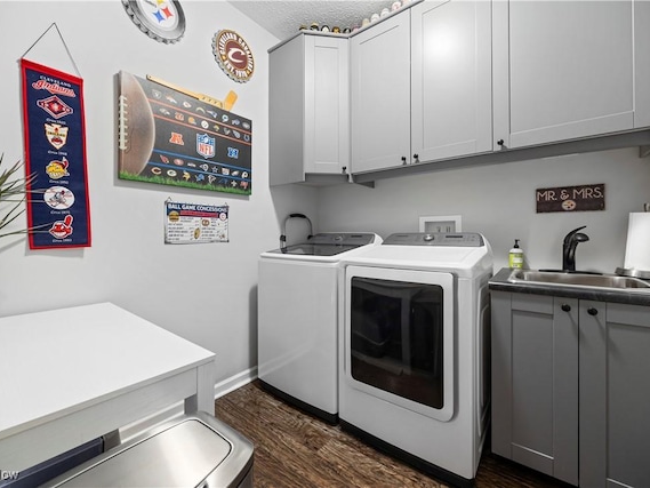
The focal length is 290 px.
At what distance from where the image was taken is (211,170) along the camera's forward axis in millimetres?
1951

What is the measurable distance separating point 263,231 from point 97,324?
1.34 meters

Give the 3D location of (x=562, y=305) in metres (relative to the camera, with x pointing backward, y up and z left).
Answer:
(-1.26, -0.26, -1.01)

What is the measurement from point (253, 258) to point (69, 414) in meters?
1.69

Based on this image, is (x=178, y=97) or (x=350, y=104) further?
(x=350, y=104)

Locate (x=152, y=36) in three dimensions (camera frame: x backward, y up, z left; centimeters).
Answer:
(-169, 121, 100)

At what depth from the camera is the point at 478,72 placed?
160 centimetres

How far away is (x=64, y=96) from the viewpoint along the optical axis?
1354 mm

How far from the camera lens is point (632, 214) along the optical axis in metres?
1.49

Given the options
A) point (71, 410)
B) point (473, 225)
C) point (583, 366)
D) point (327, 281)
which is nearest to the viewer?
point (71, 410)

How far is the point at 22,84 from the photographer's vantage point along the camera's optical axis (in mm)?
1251

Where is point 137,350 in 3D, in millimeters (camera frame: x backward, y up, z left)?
(-876, -322, 568)

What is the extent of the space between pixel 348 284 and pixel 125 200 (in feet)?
4.32

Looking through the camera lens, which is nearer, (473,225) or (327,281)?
(327,281)

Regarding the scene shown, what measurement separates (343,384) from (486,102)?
1749 mm

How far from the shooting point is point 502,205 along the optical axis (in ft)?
6.29

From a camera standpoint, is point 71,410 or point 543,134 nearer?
point 71,410

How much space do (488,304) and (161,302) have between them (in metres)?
1.86

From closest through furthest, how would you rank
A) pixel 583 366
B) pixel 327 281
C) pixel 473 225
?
1. pixel 583 366
2. pixel 327 281
3. pixel 473 225

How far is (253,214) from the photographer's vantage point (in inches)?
88.9

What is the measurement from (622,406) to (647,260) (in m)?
0.72

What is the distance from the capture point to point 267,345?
203 cm

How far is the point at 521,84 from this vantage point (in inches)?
58.5
